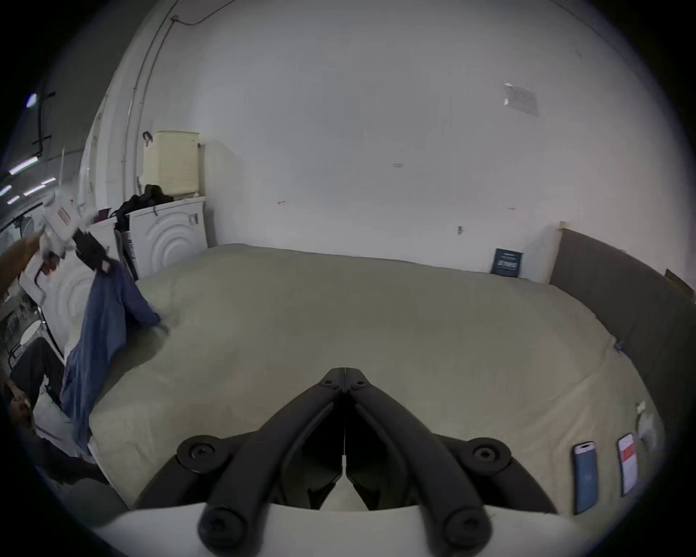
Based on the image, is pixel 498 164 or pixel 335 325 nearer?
pixel 335 325

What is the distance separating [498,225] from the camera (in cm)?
83.9

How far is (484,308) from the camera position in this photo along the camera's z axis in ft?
1.857

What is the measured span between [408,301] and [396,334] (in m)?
0.171

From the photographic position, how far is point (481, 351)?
0.387 meters

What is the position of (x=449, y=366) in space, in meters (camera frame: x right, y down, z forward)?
(0.202, 0.174, 0.355)

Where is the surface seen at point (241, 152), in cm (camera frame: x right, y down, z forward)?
(-68.2, -81.0, 104.4)

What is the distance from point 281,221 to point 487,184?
1142mm

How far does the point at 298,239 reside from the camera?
1.166m

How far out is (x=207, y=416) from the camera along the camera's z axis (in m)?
0.229

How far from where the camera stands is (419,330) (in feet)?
1.541

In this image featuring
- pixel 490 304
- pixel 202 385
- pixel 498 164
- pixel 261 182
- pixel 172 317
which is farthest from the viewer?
pixel 261 182

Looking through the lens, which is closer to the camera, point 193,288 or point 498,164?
point 193,288

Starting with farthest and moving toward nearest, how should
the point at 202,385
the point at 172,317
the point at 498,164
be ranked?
1. the point at 498,164
2. the point at 172,317
3. the point at 202,385

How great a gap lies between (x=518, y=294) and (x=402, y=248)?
0.599 m

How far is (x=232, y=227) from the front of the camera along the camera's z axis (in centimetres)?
126.9

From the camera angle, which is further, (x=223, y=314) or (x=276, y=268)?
(x=276, y=268)

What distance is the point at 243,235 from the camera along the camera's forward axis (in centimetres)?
126.5

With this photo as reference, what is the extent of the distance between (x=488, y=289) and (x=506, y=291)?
0.092 meters

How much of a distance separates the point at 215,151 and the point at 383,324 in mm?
1567

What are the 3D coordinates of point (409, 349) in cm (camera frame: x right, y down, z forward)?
(13.1, 15.0, 40.8)

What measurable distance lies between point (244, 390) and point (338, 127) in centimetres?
113.1

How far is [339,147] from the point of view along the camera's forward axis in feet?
2.992
